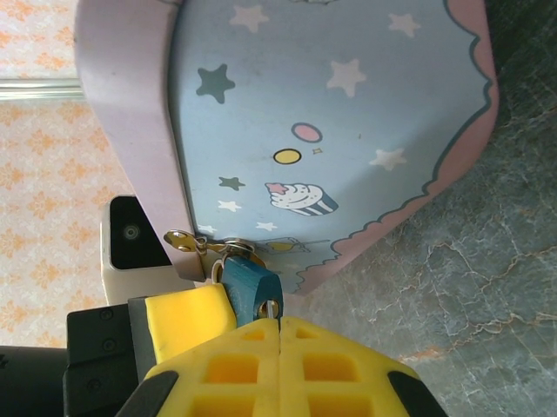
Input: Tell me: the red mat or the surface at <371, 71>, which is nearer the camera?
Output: Not visible
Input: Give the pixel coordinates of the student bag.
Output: Student bag not found
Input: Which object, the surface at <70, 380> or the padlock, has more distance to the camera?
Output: The surface at <70, 380>
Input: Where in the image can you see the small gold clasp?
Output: <184, 241>
